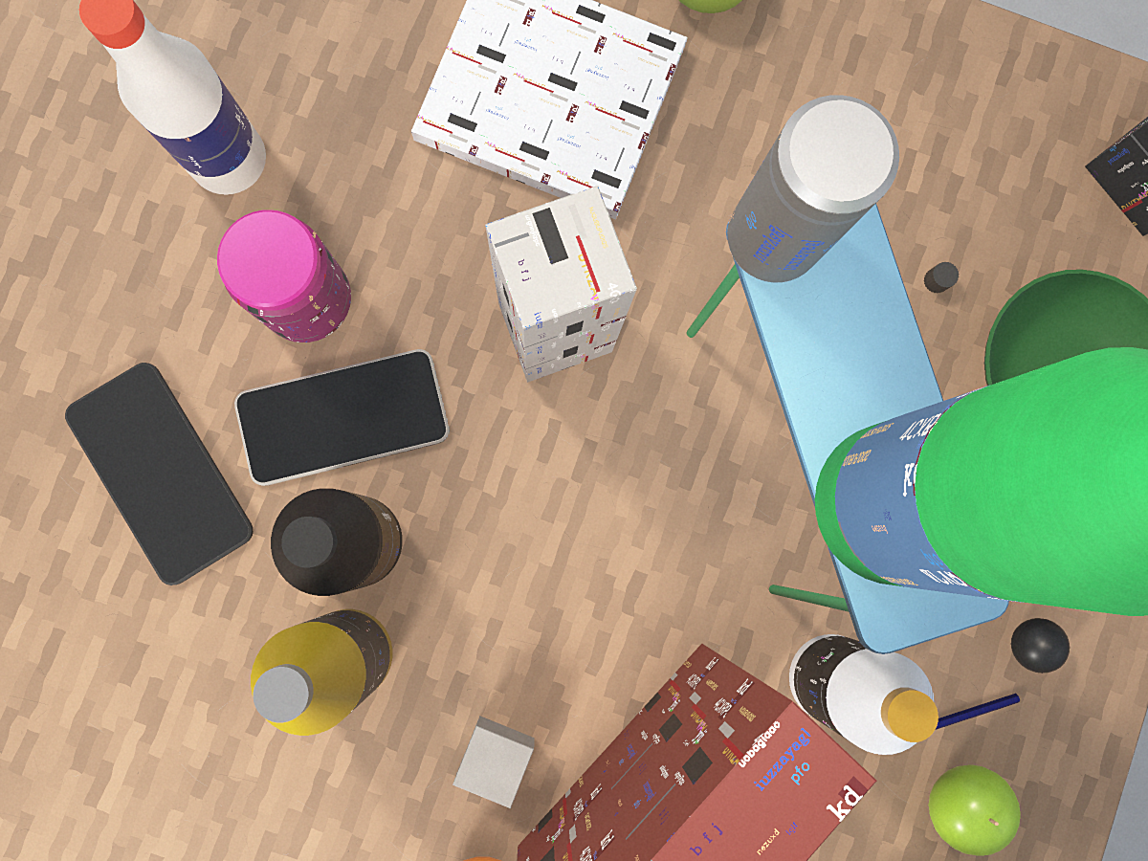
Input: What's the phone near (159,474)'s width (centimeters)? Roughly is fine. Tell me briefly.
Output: 8 cm or so.
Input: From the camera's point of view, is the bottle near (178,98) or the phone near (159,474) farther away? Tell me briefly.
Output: The phone, by depth.
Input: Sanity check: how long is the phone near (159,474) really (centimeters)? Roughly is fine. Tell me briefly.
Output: Best guess, 16 cm.
